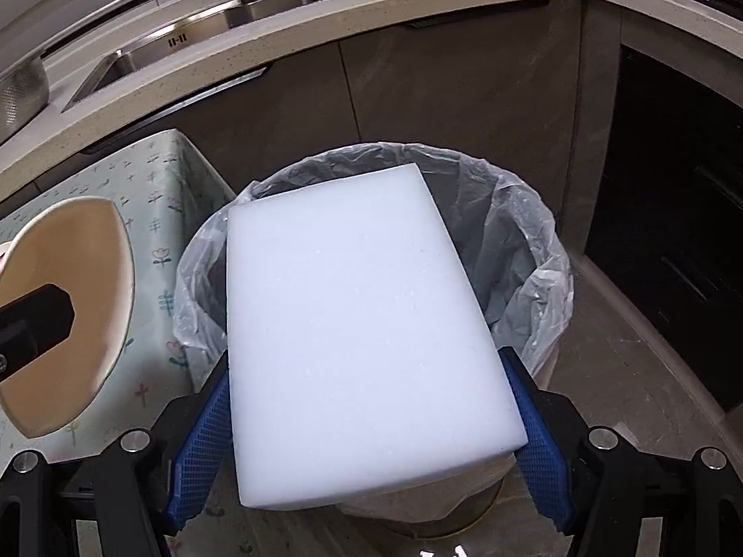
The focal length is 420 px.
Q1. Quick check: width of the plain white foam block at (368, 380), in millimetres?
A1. 67

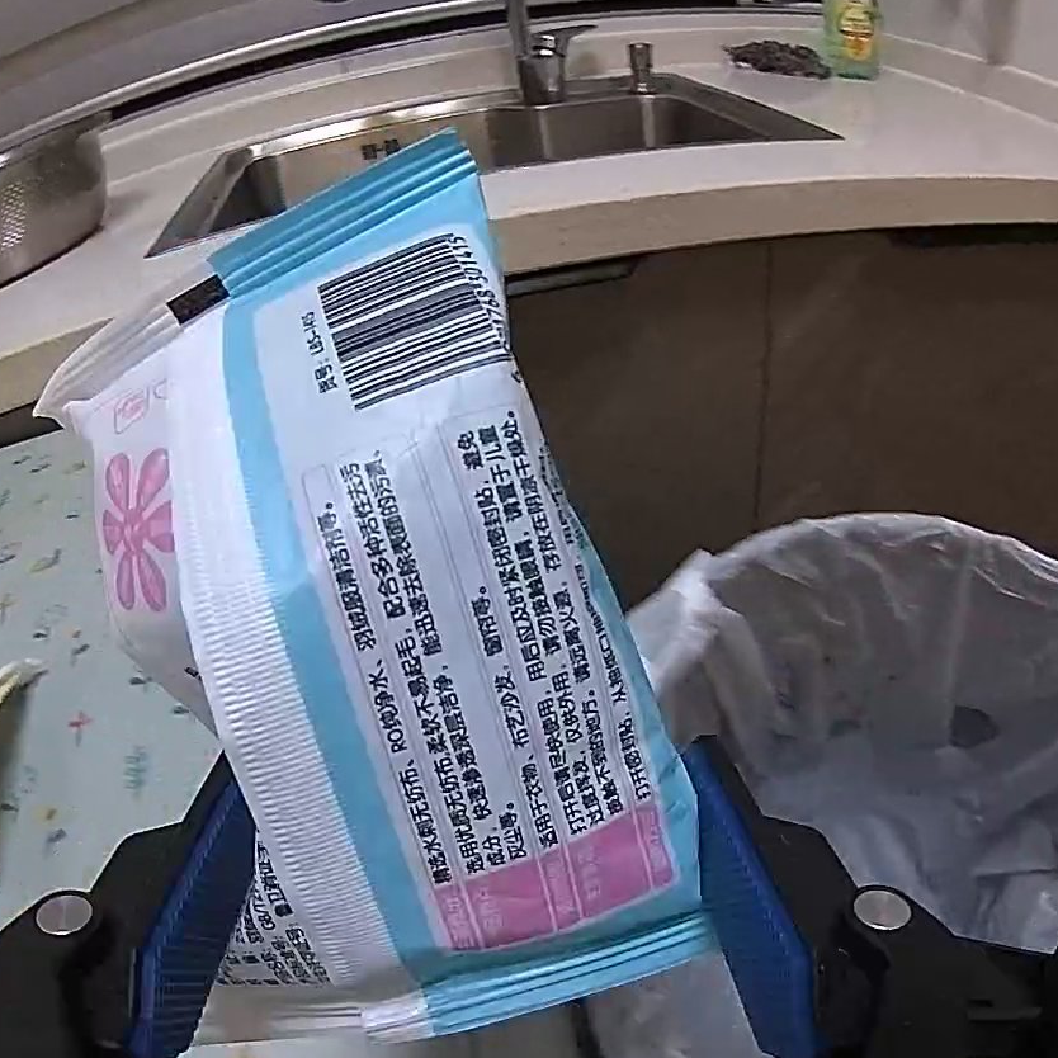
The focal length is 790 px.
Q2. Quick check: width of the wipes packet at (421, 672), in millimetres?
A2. 49

